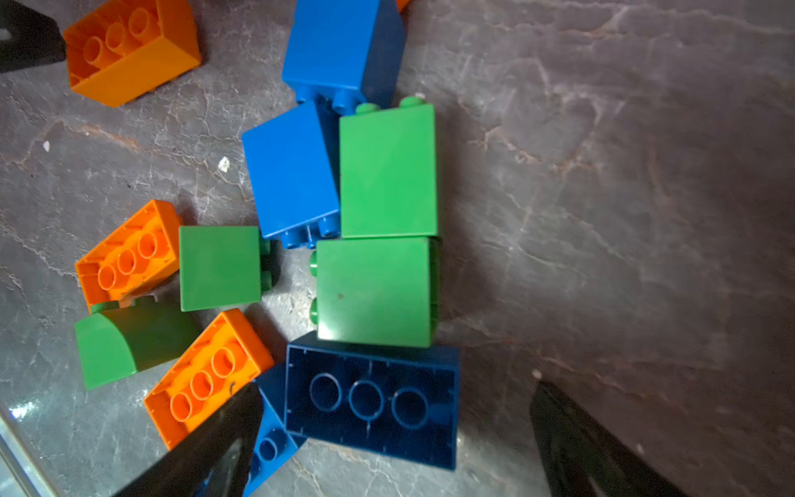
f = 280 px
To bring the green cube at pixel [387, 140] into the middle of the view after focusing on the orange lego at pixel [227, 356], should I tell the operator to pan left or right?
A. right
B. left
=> A
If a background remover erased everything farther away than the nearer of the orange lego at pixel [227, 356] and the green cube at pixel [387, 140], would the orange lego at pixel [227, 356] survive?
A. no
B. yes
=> A
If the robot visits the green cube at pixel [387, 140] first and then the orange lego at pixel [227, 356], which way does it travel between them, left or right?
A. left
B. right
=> A
